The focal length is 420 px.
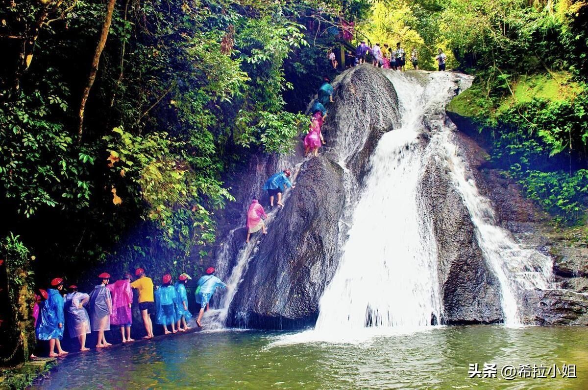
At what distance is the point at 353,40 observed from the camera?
83.1 ft

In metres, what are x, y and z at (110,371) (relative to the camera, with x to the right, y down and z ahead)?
(-2.92, 2.81, 6.75)

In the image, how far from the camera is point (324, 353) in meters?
6.94

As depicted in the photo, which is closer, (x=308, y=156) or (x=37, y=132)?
(x=37, y=132)

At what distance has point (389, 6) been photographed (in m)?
26.7

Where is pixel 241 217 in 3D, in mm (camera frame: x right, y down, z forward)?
(-1761, 744, 14297)

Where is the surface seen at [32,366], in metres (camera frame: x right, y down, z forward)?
(-4.16, 2.73, 6.73)

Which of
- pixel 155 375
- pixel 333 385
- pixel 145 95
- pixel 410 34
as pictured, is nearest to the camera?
pixel 333 385

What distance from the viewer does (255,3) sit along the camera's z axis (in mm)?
13664

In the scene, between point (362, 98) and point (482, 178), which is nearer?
point (482, 178)

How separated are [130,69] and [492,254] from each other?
9.94 meters

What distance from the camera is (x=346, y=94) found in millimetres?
16562

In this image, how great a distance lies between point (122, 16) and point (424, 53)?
22.0 m

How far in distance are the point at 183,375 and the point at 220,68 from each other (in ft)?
26.2

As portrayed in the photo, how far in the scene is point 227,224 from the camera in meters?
14.0

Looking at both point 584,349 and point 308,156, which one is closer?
point 584,349

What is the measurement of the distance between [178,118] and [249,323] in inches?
233

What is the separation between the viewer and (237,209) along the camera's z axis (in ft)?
47.4

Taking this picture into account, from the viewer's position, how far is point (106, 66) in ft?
33.4

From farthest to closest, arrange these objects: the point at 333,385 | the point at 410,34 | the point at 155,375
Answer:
1. the point at 410,34
2. the point at 155,375
3. the point at 333,385

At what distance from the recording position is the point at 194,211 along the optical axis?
1141 centimetres

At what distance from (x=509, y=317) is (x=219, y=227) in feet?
28.5

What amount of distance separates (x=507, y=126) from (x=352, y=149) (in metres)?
4.98
